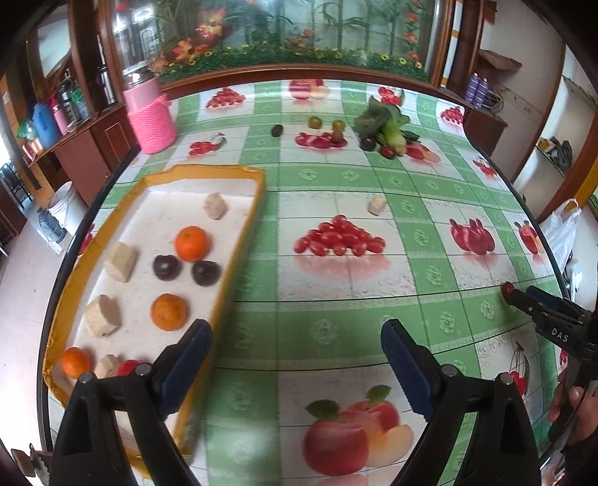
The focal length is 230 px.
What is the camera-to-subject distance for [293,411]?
0.145 meters

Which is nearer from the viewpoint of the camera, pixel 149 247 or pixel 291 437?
pixel 291 437

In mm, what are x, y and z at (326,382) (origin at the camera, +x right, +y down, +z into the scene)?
(24, 97, 159)

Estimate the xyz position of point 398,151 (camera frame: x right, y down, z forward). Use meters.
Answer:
(0.170, -0.174, 0.321)

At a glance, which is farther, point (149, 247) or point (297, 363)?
point (149, 247)

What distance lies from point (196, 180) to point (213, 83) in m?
1.009

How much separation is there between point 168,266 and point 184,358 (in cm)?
14.4

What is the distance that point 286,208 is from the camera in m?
0.257

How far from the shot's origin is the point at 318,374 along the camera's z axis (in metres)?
0.162

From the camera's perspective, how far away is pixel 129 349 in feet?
0.534

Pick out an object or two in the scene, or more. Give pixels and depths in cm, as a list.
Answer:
- pink knitted jar (151,119): 28.6 cm
- loose beige chunk (376,205): 24.0 cm

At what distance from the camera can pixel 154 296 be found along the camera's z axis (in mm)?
194

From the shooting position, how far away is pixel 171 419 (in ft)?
0.432

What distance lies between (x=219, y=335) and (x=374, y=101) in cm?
40.2

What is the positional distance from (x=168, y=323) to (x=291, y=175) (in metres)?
0.228

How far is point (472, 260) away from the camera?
0.728 ft

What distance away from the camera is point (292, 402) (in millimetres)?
149
